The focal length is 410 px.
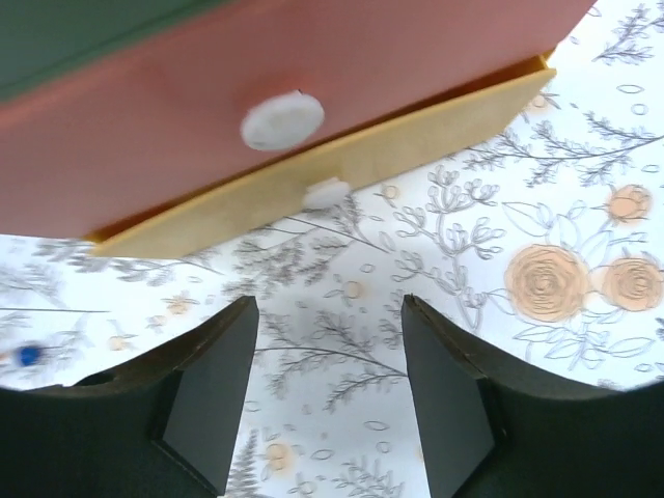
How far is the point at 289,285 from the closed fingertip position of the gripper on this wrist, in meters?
0.072

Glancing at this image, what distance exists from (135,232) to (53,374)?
14.2cm

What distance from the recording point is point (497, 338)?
203mm

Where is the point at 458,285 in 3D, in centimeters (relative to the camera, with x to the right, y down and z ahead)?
(6.4, 1.6, 20.7)

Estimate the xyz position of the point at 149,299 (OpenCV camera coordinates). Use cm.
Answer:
(-10.2, 2.6, 22.7)

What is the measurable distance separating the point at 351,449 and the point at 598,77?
0.747 feet

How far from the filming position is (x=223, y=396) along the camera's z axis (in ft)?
0.345

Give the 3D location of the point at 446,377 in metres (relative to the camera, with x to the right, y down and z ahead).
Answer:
(0.026, 0.028, 0.094)

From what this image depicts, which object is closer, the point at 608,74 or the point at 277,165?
the point at 277,165

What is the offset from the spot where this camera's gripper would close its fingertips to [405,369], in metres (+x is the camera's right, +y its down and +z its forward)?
(0.038, 0.040, 0.058)

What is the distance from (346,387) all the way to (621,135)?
0.188 m

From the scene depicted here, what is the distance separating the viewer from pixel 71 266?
0.769 feet

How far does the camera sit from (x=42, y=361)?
0.233 metres

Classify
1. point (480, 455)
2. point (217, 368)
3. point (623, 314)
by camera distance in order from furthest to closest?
point (623, 314)
point (217, 368)
point (480, 455)

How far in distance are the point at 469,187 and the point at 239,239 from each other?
0.409 ft

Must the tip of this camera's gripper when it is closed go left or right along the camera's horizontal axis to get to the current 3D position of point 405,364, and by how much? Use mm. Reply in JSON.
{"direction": "right", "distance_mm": 38}

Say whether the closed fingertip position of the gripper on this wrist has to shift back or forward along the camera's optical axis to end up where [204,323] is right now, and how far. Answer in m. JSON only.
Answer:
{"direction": "back", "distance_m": 0.036}

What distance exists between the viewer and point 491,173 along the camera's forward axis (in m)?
0.208

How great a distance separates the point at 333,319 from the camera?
214 millimetres

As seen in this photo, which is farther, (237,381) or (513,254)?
(513,254)

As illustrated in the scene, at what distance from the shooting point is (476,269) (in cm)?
20.6

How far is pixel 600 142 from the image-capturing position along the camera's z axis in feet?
0.664

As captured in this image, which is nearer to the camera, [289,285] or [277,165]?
[277,165]

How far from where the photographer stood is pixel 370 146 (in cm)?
14.8

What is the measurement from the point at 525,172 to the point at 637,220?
58mm

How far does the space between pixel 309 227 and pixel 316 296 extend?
0.037 m

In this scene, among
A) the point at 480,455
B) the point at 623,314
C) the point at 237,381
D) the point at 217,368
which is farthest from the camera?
the point at 623,314
